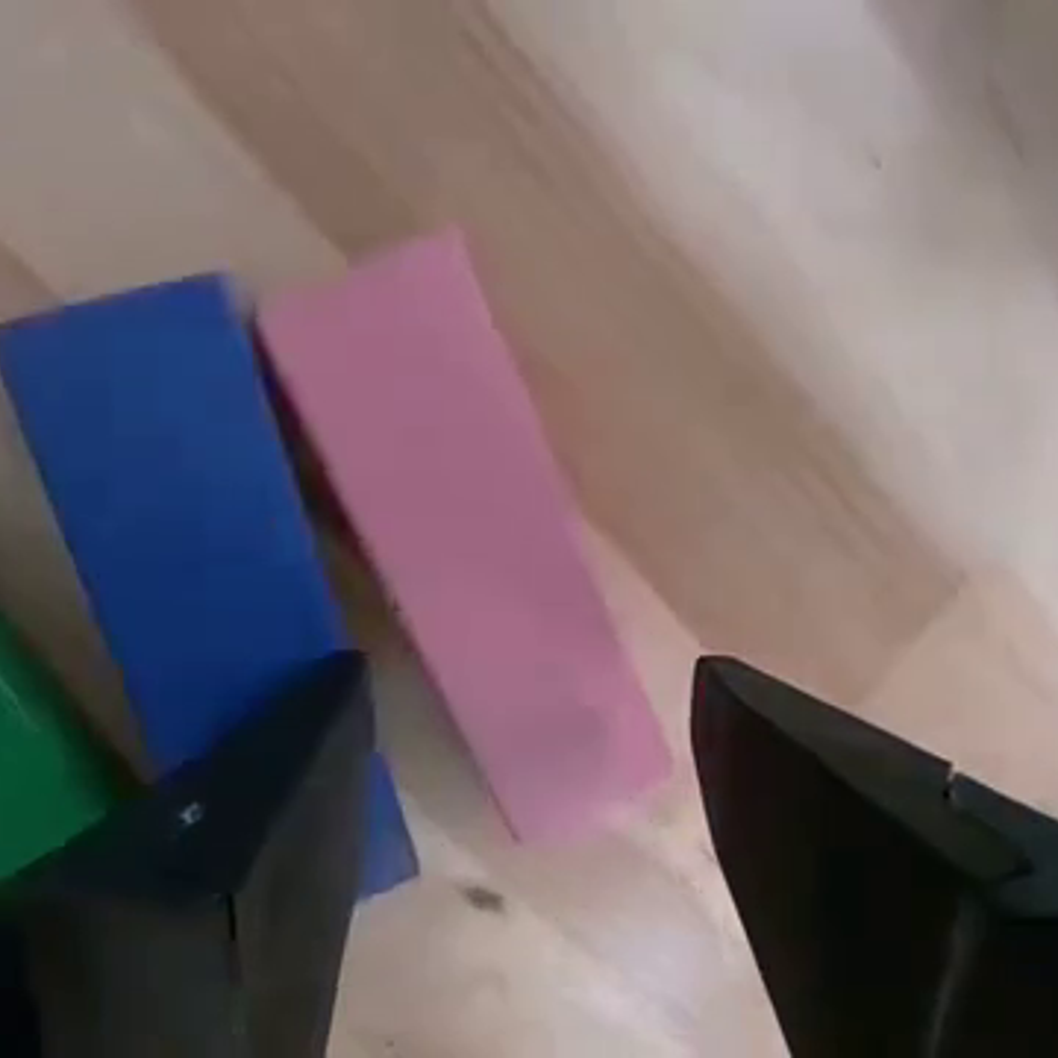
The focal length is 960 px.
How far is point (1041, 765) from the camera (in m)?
0.16
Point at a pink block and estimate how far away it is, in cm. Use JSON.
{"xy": [386, 342], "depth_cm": 10.3}
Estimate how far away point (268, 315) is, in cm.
10.1
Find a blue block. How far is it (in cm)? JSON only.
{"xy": [130, 365], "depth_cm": 9.7}
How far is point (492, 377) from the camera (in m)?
0.11
